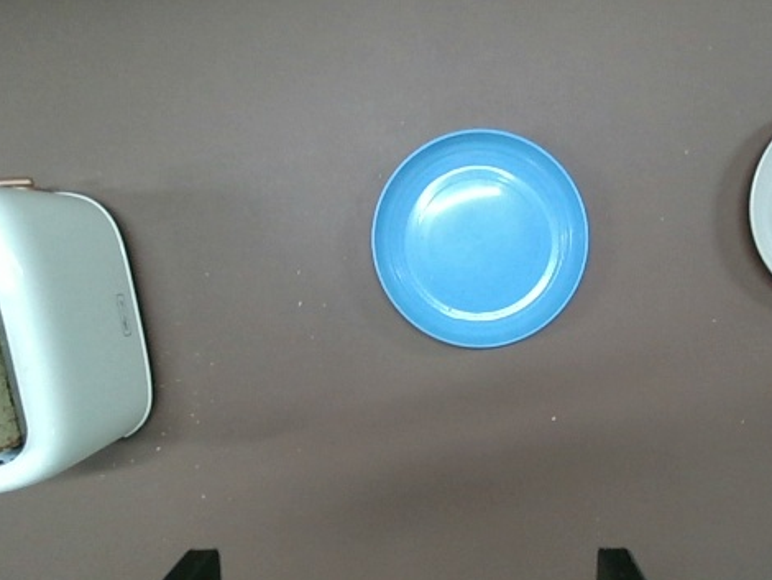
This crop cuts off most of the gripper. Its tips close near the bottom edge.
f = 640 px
1. how much the gripper must go left-right, up-down and front-back for touching the white toaster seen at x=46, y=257? Use a full sentence.
The move is 0.289 m to the left, 0.082 m up and 0.309 m forward.
